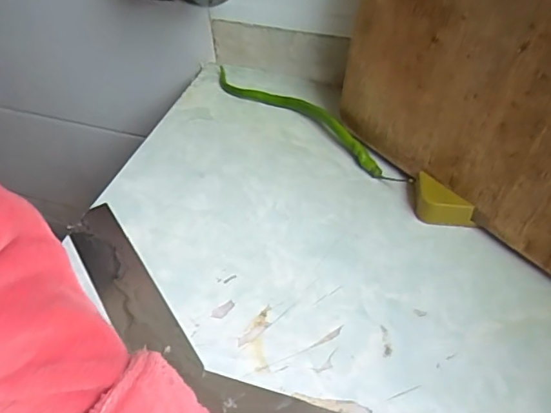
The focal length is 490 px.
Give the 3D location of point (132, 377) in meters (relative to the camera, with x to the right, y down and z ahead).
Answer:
(-0.074, 0.089, 0.253)

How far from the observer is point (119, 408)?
0.777 feet

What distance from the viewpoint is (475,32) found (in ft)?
1.302

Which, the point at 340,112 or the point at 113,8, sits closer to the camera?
the point at 340,112

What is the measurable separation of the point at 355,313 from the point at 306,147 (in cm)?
21.7

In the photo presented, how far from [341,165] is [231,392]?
26.8 cm

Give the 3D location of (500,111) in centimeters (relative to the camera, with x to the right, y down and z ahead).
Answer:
(18.4, -7.8, 39.9)

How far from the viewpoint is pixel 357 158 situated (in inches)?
21.01

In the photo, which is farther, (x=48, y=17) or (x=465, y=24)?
(x=48, y=17)

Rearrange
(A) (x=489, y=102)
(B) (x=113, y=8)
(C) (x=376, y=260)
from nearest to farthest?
(A) (x=489, y=102) → (C) (x=376, y=260) → (B) (x=113, y=8)

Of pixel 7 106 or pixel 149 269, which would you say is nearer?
pixel 149 269

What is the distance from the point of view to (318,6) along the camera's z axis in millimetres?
571

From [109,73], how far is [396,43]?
50.6 cm

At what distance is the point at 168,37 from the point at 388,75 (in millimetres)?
347

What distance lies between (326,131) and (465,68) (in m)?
0.190

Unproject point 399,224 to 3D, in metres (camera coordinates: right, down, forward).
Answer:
(0.122, 0.018, 0.481)

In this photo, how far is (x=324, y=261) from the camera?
454 millimetres

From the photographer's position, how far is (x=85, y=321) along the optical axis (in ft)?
0.815

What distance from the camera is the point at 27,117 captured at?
2.858 feet

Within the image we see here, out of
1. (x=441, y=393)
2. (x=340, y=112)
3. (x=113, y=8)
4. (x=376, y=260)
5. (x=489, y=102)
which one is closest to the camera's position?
(x=441, y=393)

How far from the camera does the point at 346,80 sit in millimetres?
542

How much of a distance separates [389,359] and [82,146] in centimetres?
70.4

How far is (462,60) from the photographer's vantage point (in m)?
0.411
